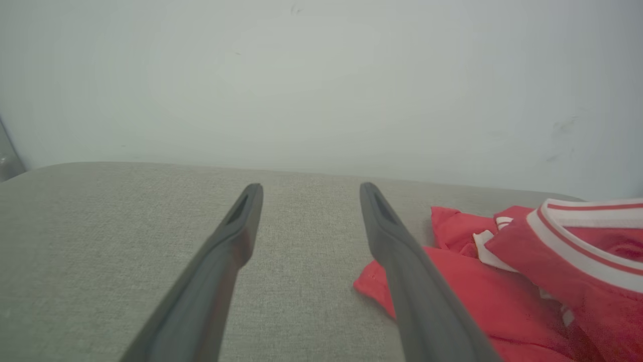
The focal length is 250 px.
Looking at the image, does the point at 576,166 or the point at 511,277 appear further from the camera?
the point at 576,166

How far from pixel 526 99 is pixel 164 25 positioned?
82.0 centimetres

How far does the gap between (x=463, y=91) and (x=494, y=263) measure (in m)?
0.460

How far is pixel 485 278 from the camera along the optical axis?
0.219m

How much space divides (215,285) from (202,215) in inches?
9.84

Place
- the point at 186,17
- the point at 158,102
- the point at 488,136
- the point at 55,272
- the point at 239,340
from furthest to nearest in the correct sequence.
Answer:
the point at 488,136 → the point at 158,102 → the point at 186,17 → the point at 55,272 → the point at 239,340

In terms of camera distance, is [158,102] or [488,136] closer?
[158,102]

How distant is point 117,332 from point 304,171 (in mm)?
481

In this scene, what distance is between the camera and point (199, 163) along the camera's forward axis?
1.956ft

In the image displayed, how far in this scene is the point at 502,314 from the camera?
0.196m

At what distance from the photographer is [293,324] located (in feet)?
0.625

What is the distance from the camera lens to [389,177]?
0.652m

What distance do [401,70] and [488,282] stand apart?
44.8 cm

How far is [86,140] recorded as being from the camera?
1.818ft

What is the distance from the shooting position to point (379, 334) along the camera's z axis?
19.1cm

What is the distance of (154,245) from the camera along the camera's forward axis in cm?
23.9

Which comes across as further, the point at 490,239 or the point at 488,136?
the point at 488,136

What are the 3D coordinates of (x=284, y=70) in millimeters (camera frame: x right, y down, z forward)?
(-73, -213, 512)

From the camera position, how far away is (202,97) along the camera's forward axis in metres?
0.526

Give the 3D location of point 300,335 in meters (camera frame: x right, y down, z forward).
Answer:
(-0.014, 0.124, 0.184)

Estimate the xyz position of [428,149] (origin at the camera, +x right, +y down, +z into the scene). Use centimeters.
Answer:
(27.7, -5.9, 62.2)

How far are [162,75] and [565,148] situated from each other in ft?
3.377

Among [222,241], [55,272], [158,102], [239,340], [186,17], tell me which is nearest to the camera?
[222,241]
